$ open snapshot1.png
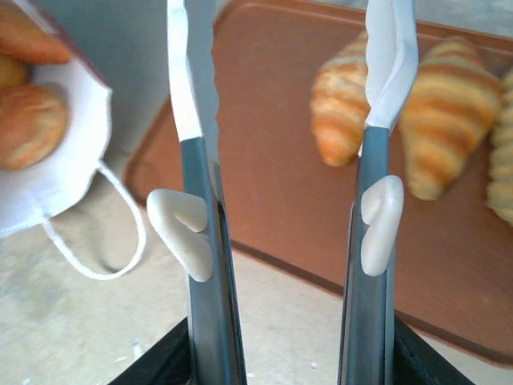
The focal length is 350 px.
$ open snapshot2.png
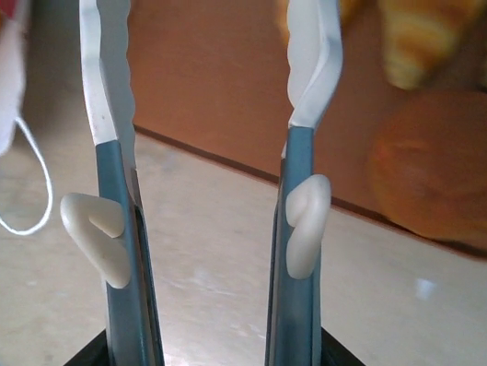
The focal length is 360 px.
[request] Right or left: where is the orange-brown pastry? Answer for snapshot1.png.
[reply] Right
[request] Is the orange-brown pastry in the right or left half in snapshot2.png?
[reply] Right
